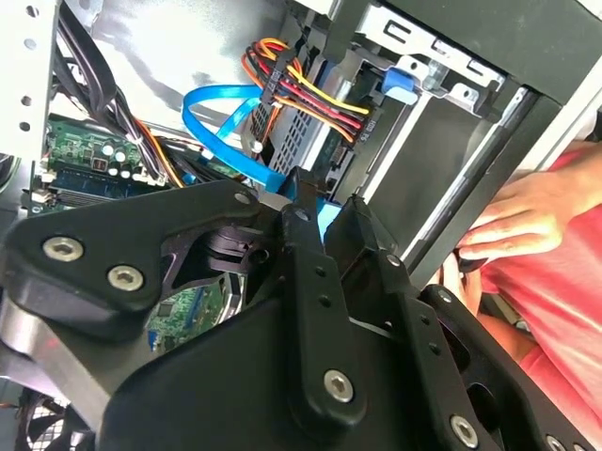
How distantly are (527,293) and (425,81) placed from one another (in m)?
0.610

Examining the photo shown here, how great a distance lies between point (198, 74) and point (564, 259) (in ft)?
2.007

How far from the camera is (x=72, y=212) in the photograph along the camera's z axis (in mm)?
75

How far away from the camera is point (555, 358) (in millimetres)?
622

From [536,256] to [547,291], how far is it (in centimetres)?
5.9

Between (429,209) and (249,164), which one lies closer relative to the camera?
(249,164)

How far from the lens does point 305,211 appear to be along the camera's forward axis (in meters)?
0.120

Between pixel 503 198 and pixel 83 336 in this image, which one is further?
pixel 503 198

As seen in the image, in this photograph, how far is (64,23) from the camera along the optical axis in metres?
0.149

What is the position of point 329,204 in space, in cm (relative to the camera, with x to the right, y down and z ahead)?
(1.7, -1.1, 20.5)

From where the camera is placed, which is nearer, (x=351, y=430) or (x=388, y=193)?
(x=351, y=430)

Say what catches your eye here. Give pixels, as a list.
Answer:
- cables [310, 100]

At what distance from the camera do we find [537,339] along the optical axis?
663 mm

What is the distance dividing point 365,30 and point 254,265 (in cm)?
10.2

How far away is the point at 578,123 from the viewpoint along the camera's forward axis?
440 millimetres

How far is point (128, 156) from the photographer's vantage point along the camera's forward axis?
0.299 meters

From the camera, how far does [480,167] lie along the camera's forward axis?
0.664 ft

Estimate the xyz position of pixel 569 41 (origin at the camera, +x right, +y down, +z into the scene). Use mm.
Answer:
(122, -82, 166)
